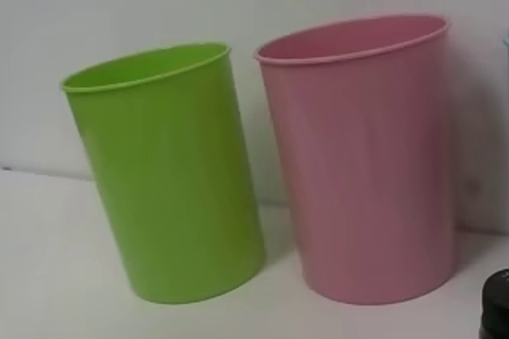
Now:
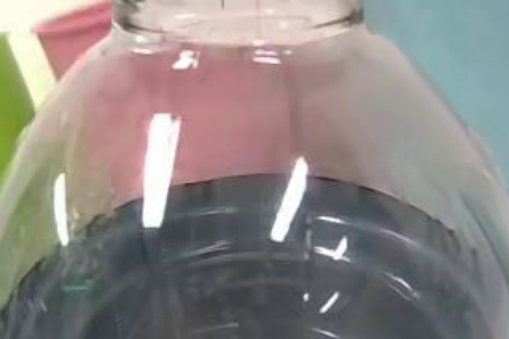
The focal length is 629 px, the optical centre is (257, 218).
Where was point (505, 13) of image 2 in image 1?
out of view
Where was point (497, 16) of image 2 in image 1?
out of view
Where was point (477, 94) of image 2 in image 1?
out of view
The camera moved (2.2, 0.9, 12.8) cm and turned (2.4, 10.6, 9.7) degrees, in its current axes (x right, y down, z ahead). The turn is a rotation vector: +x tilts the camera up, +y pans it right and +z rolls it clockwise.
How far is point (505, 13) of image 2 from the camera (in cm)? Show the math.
Match in image 1: out of view, so can't triangulate
Estimated depth ≈ 25.0 cm
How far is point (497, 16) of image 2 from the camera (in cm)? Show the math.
Match in image 1: out of view, so can't triangulate
Estimated depth ≈ 25.2 cm
